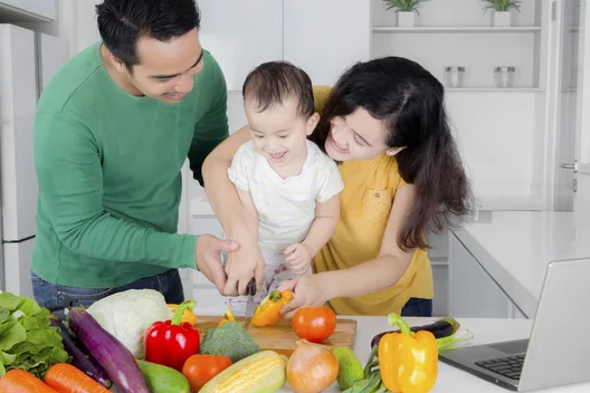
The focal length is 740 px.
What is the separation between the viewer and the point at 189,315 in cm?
138

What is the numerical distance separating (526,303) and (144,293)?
44.1 inches

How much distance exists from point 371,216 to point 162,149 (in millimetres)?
553

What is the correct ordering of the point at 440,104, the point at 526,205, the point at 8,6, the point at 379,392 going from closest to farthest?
the point at 379,392, the point at 440,104, the point at 8,6, the point at 526,205

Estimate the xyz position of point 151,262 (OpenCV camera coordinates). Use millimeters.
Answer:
(-334, 155, 1717)

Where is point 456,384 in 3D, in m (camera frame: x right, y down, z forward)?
(0.26, 0.31, 1.19)

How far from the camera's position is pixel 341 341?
1379mm

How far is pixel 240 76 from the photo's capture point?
4.11 meters

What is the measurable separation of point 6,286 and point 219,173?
2311 millimetres

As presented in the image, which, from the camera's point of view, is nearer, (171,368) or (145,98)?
(171,368)

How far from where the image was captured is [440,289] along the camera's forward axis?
4795 millimetres

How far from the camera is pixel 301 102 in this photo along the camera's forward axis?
1.66 meters

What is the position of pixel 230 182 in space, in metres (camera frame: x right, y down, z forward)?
(-0.16, -0.03, 1.83)

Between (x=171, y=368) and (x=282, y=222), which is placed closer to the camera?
(x=171, y=368)

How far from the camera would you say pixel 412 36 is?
185 inches

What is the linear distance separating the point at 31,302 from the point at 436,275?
151 inches

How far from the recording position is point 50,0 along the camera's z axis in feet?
14.4

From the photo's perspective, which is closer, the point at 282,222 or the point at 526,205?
the point at 282,222

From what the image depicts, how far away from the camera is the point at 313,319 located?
135 cm

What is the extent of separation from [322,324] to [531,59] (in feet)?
12.6

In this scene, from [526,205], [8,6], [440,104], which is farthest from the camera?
[526,205]

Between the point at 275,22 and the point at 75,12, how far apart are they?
4.52ft

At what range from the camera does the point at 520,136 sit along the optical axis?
188 inches
